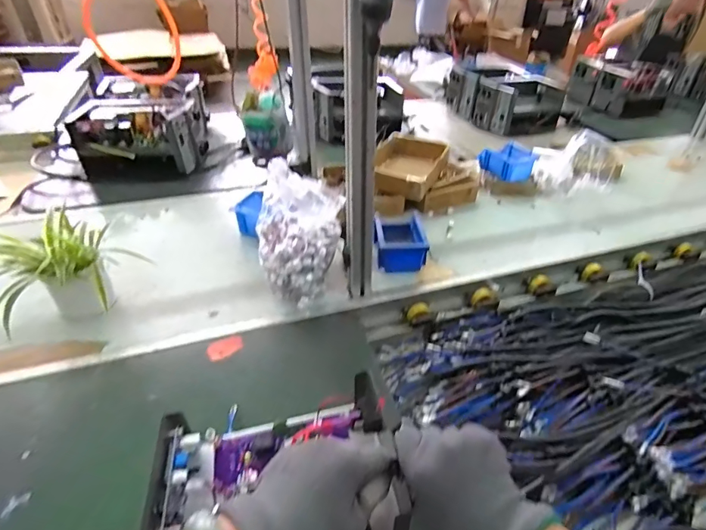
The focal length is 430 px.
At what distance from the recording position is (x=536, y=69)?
2.033m

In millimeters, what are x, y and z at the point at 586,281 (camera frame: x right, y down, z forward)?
(539, 37, 945)

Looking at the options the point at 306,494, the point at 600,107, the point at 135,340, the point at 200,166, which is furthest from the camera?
the point at 600,107

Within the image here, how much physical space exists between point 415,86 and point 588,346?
5.467 feet

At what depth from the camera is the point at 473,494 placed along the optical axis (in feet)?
1.065

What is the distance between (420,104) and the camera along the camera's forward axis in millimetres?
1820

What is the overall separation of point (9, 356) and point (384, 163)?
91.5 cm

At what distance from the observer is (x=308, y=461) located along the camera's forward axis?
326 millimetres

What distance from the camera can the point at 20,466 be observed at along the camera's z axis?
0.608 metres

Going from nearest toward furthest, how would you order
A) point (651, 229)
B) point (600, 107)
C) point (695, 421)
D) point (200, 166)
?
point (695, 421) → point (651, 229) → point (200, 166) → point (600, 107)

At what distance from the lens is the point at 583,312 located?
33.98 inches

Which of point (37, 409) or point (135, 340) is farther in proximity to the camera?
point (135, 340)

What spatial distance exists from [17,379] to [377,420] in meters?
0.627

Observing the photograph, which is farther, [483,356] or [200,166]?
[200,166]

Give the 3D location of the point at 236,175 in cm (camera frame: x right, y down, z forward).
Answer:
(-33.7, -26.4, 130.4)

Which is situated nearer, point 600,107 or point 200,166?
point 200,166

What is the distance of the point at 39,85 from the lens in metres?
1.911

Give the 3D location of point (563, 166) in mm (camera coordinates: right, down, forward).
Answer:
(568, -266, 1113)

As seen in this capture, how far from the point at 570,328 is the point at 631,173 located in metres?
0.771

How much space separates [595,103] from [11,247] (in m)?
1.981

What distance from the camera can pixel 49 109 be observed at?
1.891m

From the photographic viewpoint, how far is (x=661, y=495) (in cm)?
57.1

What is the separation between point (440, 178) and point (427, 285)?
419 millimetres
